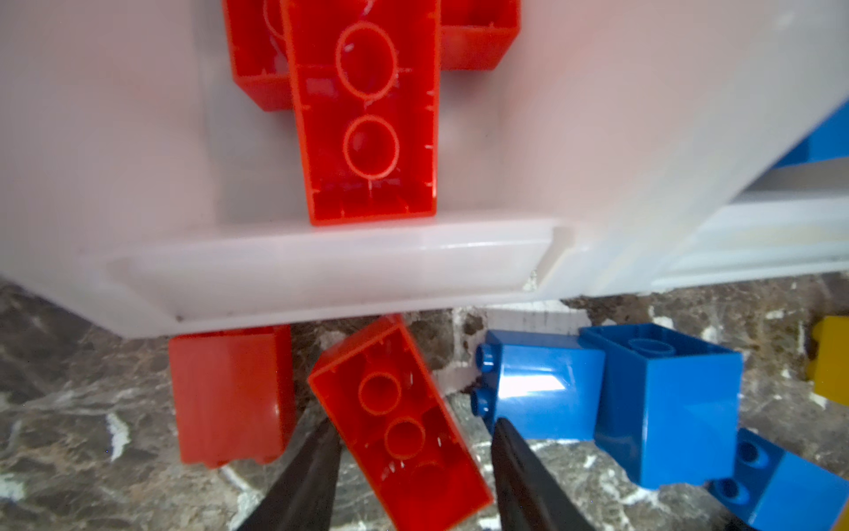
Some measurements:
Query: After exchanging the two side halves of this picture, would the left half contain the blue lego at pixel (670, 390)?
Result: Yes.
Query: Could the gripper sweep through the whole left half of the photo and hit the blue lego at pixel (670, 390)?
Result: No.
